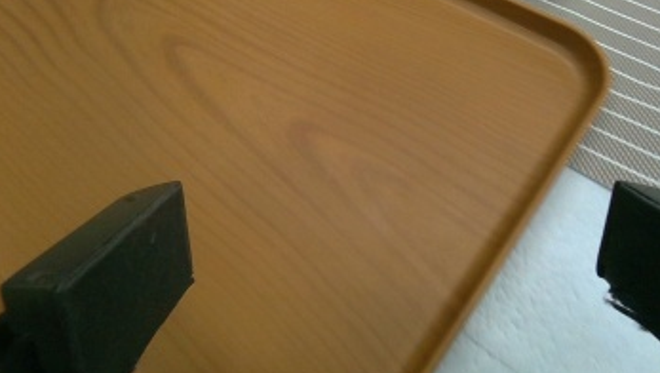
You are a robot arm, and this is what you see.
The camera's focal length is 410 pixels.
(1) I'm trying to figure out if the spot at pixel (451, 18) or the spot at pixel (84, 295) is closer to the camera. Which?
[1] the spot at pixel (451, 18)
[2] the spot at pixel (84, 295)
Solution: [2]
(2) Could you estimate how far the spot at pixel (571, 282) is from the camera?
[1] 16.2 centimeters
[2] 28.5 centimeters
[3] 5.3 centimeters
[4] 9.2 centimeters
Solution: [1]
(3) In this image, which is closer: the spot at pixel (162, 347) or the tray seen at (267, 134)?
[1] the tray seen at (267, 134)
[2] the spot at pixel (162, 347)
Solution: [2]
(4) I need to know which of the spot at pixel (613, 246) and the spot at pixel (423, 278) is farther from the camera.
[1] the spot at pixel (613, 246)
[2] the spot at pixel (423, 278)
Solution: [2]
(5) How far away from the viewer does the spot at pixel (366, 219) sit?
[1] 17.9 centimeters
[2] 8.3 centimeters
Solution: [1]
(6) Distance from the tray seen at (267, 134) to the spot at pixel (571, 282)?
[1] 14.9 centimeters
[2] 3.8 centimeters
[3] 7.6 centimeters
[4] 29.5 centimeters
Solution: [1]
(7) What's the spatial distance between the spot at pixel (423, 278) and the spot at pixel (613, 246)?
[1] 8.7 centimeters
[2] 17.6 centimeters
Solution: [1]
